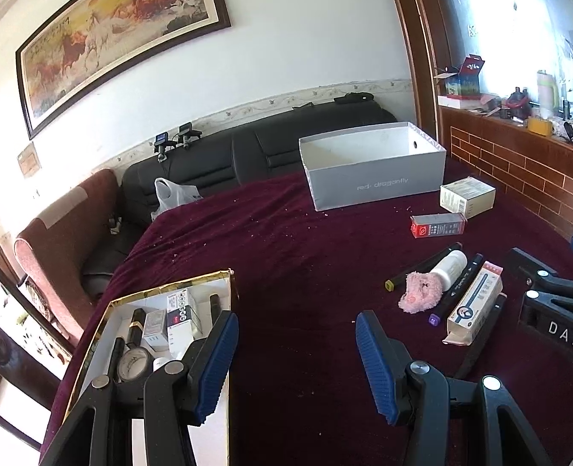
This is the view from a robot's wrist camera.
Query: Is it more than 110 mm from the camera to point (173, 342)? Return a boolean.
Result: True
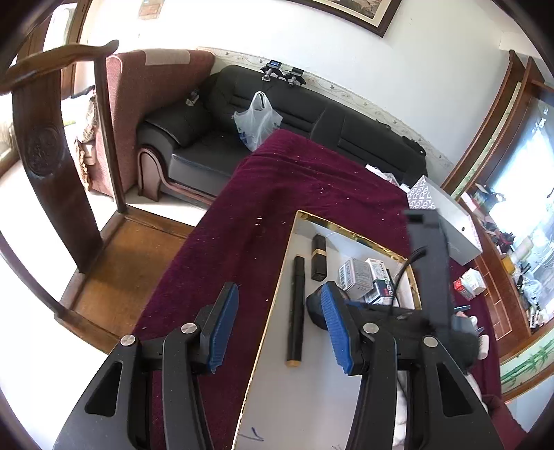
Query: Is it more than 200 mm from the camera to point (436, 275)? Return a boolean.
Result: False
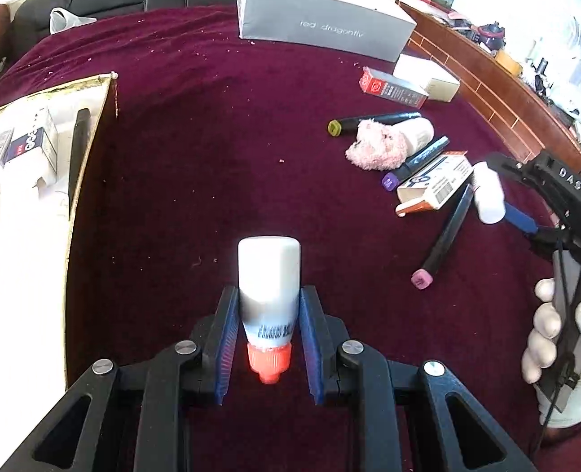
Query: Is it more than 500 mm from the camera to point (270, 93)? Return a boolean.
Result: False
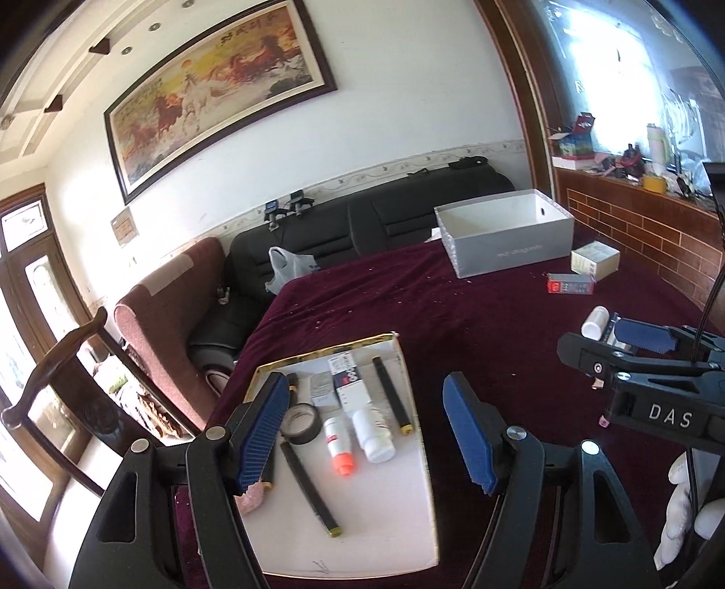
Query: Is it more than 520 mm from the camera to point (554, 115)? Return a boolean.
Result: True
